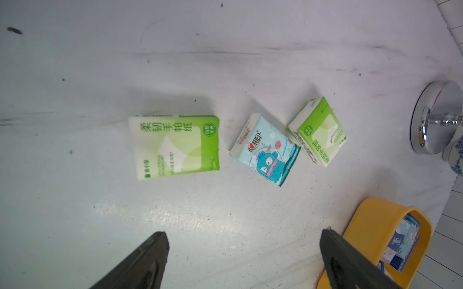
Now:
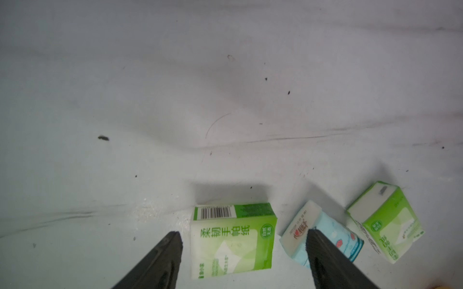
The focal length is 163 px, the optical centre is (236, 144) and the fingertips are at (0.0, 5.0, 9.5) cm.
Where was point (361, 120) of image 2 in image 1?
[291, 41]
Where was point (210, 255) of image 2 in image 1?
[154, 150]
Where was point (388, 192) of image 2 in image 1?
[316, 103]
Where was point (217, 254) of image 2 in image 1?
[161, 150]
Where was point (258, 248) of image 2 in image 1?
[203, 146]
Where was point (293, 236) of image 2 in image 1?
[238, 143]
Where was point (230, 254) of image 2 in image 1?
[175, 150]
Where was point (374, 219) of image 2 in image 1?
[306, 124]
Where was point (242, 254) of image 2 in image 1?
[187, 151]
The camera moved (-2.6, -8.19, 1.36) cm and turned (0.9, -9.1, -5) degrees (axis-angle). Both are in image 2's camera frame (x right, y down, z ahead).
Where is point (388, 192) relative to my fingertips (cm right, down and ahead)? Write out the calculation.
Same point in image 1: (316, 103)
Lens distortion: small, but non-square pixels can throw off triangulation
Estimated depth ≈ 17.0 cm
Right of the camera ≈ 15.8 cm
Down from the camera ≈ 4.7 cm
Offset = (right, down, depth) - fingertips = (15.8, 4.7, 17.0) - (0.0, 5.0, 9.5) = (15.8, -0.3, 7.5) cm
Between the fingers? no
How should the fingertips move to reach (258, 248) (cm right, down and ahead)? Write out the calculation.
Same point in image 1: (203, 146)
Lens distortion: small
With the camera's turn undone = (203, 146) rotated by (-0.9, 9.1, 5) degrees = (229, 147)
Shift in y = 147 - 248 = -101 px
Pixels from centre = 147 - 144 = 3 px
Depth = (focal length * move down - pixels from centre * move ahead) / shift = (163 * (-8.19) - 3 * 1.36) / (-101) = (-1334.97 - 4.08) / (-101) = -1339.05 / (-101) = 13.3 cm
Right of the camera ≈ 1.8 cm
Down from the camera ≈ 8.0 cm
Offset = (right, down, depth) - fingertips = (1.8, 8.0, 13.3) - (0.0, 5.0, 9.5) = (1.8, 3.0, 3.8) cm
Between the fingers? no
